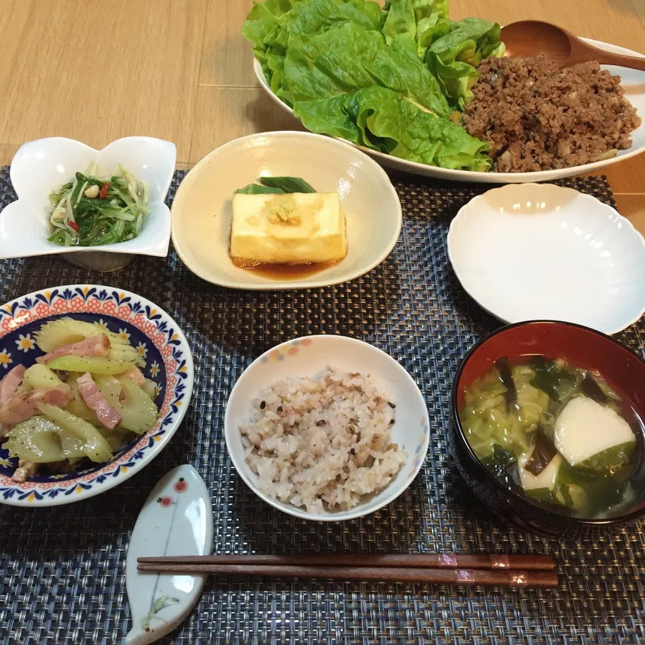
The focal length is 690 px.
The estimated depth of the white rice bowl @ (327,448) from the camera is 371 millimeters.
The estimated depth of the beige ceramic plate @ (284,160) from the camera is 497 millimeters.
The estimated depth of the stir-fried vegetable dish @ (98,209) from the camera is 450 millimeters.
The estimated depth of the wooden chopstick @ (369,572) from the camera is 360 millimeters.
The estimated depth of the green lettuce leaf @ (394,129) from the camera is 496 millimeters.
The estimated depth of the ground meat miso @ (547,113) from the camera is 500 millimeters.
